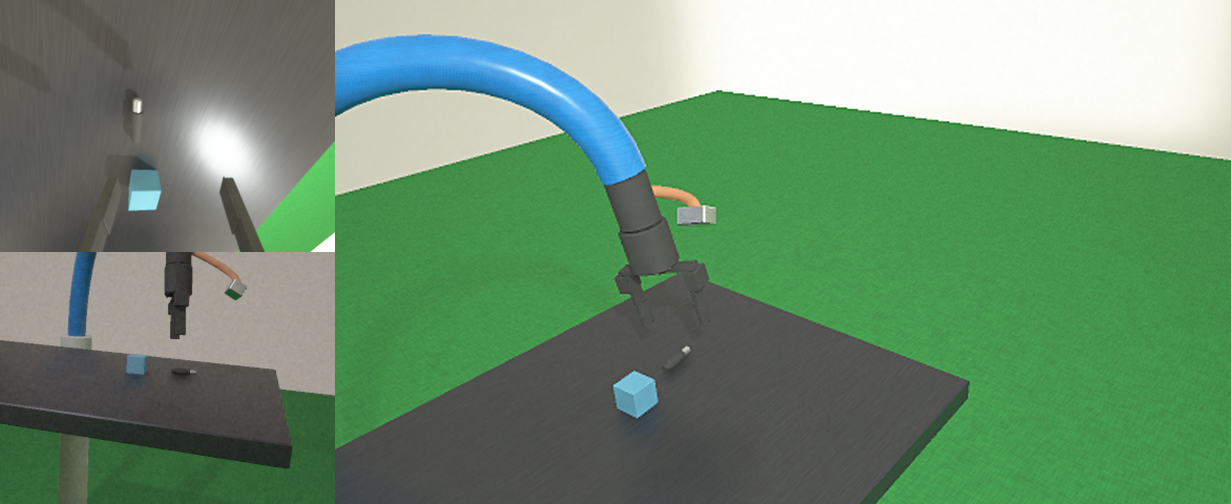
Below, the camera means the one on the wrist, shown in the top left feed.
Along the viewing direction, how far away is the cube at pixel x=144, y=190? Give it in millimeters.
about 186 millimeters
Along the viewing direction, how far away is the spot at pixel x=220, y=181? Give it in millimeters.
about 257 millimeters
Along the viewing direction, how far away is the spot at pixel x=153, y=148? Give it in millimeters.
about 200 millimeters
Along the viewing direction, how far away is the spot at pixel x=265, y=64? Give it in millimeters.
about 174 millimeters
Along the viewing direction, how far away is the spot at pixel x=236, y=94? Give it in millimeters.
about 186 millimeters
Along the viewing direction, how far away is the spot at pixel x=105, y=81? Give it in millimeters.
about 152 millimeters
